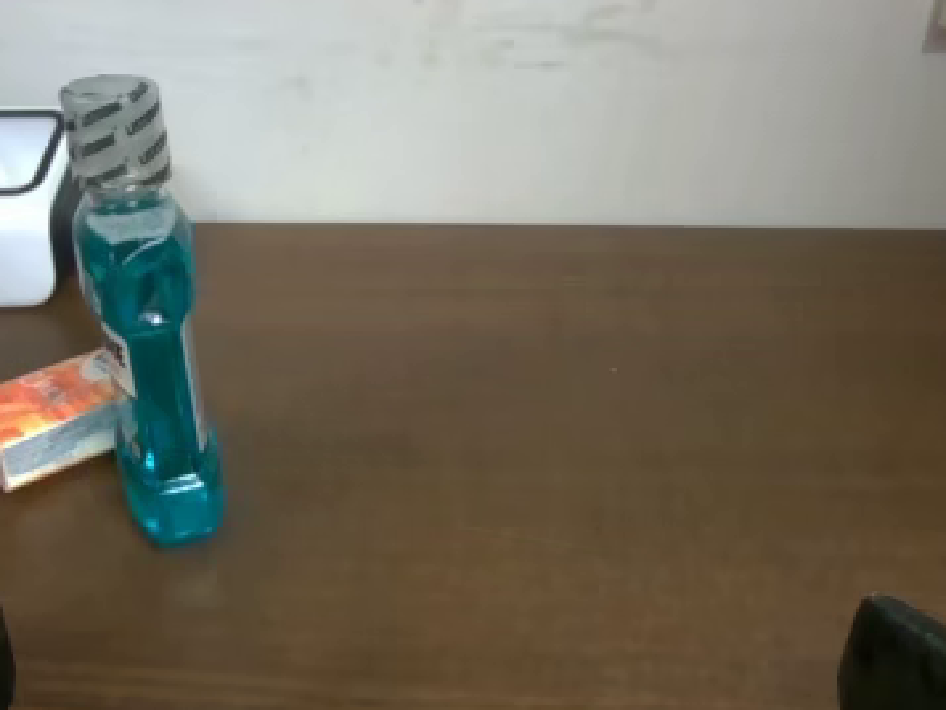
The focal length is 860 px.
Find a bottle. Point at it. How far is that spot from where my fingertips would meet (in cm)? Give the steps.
Where the fingertips would meet: pixel (419, 639), depth ≈ 9.5 cm
Bottle: pixel (131, 223), depth ≈ 28.0 cm
Ahead = object depth - fingertip depth = 28.0 - 9.5 = 18.5 cm
Right of the fingertips ≈ -9.4 cm
Down from the fingertips ≈ -6.7 cm
Straight-line distance = √(ahead² + right² + down²) = √(18.5² + (-9.4)² + (-6.7)²) = 21.8 cm
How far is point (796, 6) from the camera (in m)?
0.550
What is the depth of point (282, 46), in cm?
57.4
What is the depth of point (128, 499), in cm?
36.4
